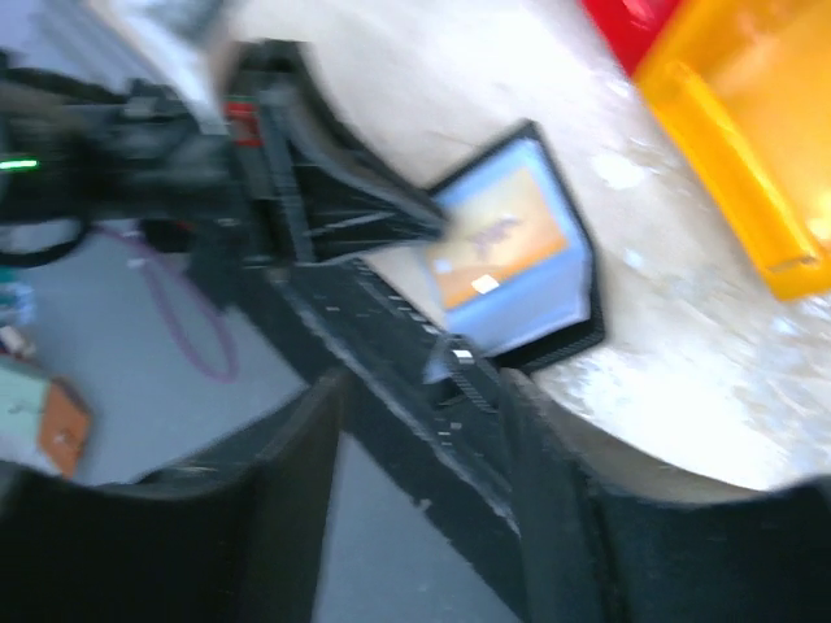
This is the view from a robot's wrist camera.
How far is the yellow bin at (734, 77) in front of your fingers, counting only the direction they point?
6.1 inches
left or right to line up w/ the yellow bin?
right
